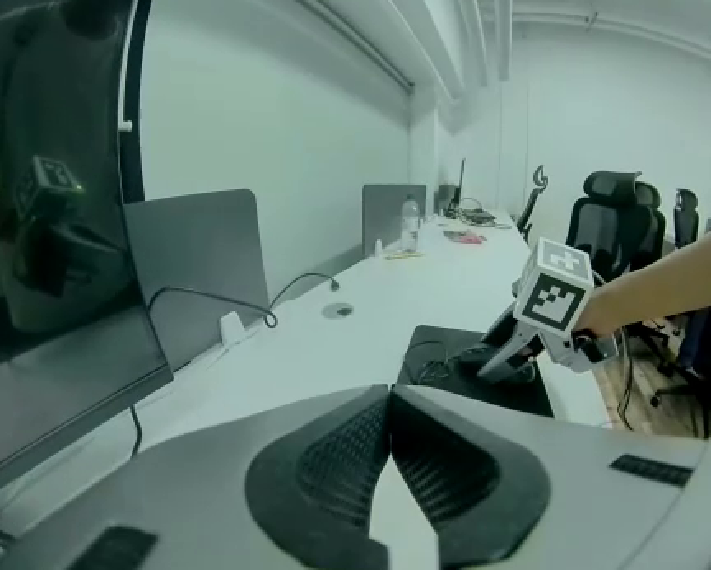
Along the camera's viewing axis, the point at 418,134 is 163 cm out.
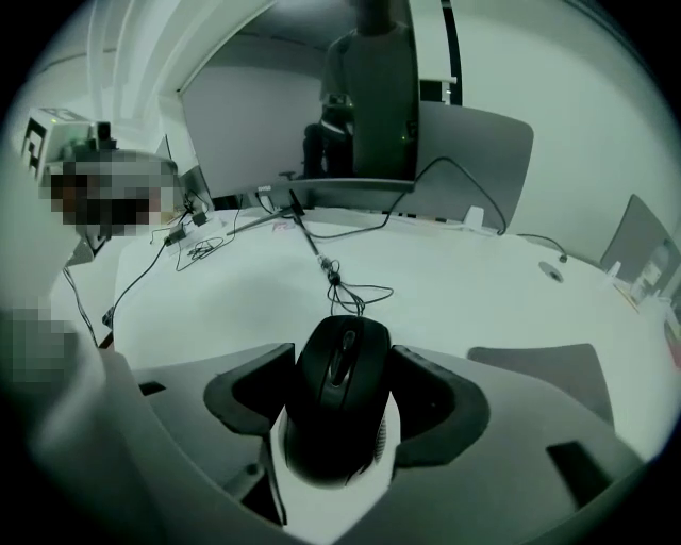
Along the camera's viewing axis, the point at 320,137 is 22 cm out.
